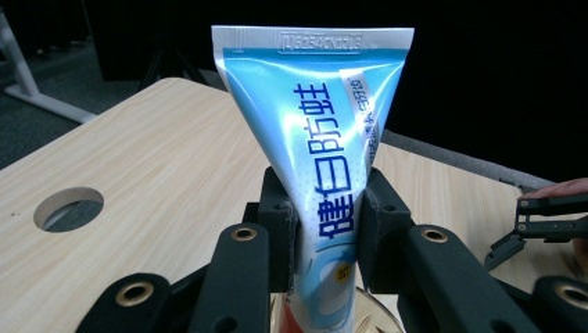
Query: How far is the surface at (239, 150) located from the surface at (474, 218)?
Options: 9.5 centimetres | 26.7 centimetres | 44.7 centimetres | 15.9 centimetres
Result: 26.7 centimetres
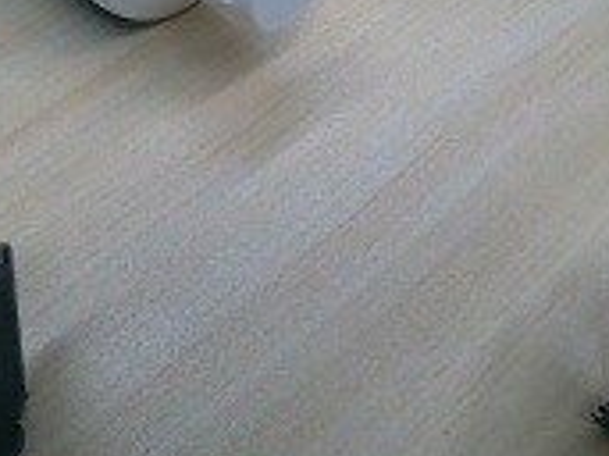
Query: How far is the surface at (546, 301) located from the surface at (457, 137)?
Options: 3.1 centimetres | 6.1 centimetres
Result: 3.1 centimetres
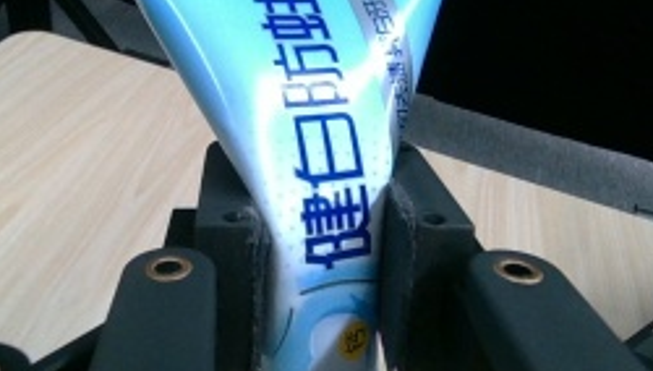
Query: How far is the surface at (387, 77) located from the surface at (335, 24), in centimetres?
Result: 1.2 centimetres.
